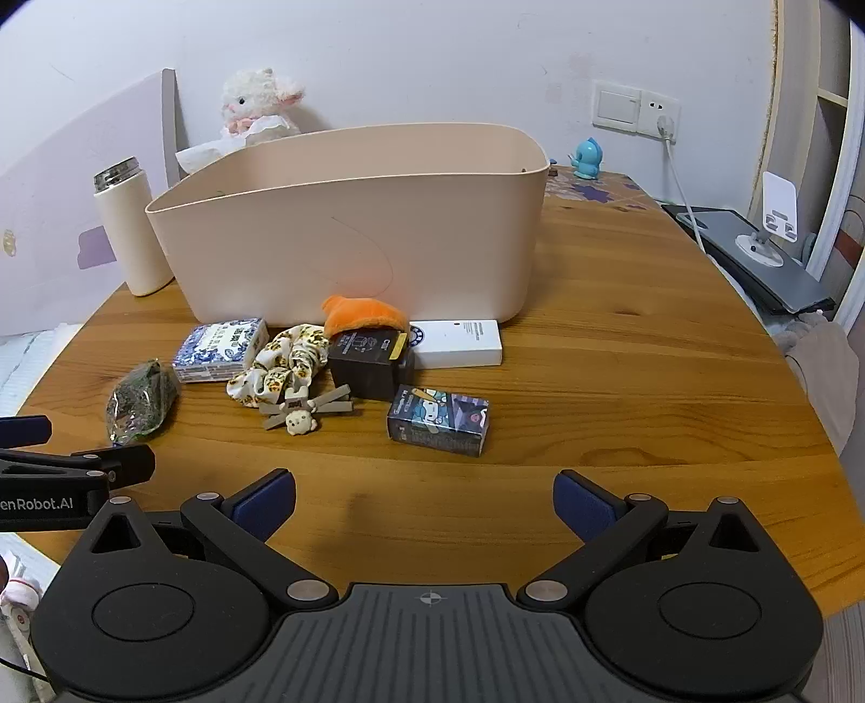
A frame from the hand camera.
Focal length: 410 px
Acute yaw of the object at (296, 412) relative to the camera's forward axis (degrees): 80
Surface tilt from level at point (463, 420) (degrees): 3
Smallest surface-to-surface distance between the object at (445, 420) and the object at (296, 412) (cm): 2.6
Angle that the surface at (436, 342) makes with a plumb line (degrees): 86
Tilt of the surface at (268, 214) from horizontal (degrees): 85
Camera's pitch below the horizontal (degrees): 41
